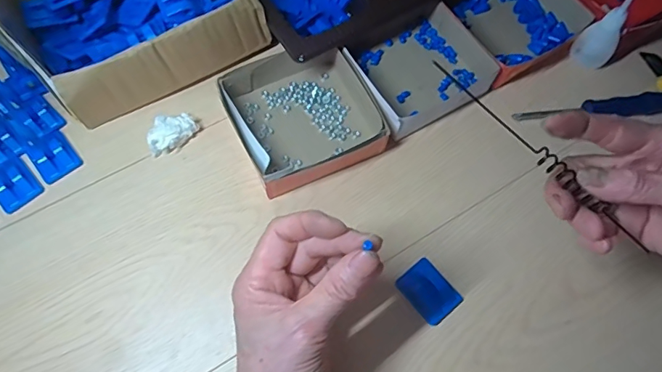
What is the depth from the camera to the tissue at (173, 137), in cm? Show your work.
Edge pixels: (146, 142), (197, 120)
Real size across the line of sight ≈ 5.1 cm
Apparent size = √((197 - 146)² + (142 - 120)²) = 56 px
Focal length ≈ 460 px
Depth = focal length · real size / apparent size = 460 · 5.1 / 56 = 41.9 cm
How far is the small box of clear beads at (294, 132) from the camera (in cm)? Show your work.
Edge pixels: (239, 139), (367, 86)
Real size across the line of sight ≈ 13.0 cm
Apparent size = √((367 - 239)² + (139 - 86)²) = 139 px
Depth = focal length · real size / apparent size = 460 · 13.0 / 139 = 43.0 cm
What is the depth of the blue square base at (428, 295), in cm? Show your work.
Edge pixels: (407, 269), (448, 314)
Real size across the line of sight ≈ 4.9 cm
Apparent size = √((448 - 407)² + (314 - 269)²) = 61 px
Depth = focal length · real size / apparent size = 460 · 4.9 / 61 = 37.0 cm
